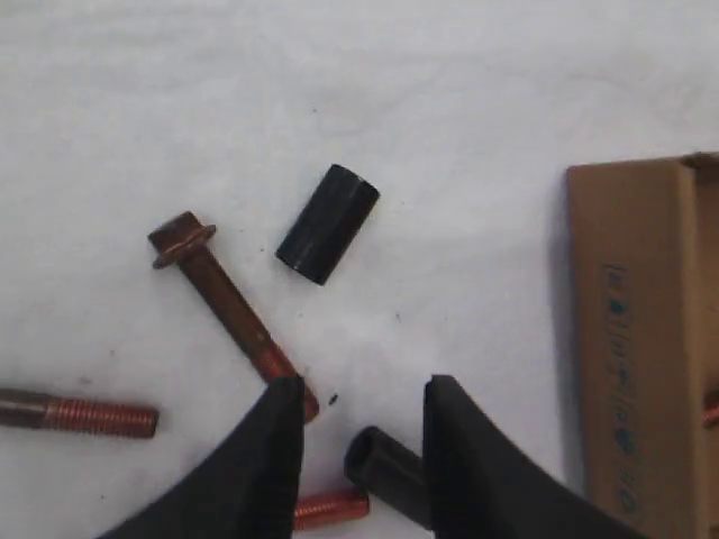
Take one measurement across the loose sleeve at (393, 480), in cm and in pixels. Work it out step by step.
Physical span ≈ 1.7 cm
Edge pixels: (382, 500), (411, 452)
Apparent span = √((411 - 382)² + (500 - 452)²) = 56 px
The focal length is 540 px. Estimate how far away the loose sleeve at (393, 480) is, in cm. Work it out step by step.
Depth = focal length · physical span / apparent span = 540 · 1.7 / 56 = 16.4 cm
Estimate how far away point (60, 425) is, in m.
0.152
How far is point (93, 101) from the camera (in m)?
0.151
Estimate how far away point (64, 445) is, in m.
0.156
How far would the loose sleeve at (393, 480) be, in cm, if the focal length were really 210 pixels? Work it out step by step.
Depth = focal length · physical span / apparent span = 210 · 1.7 / 56 = 6.4 cm
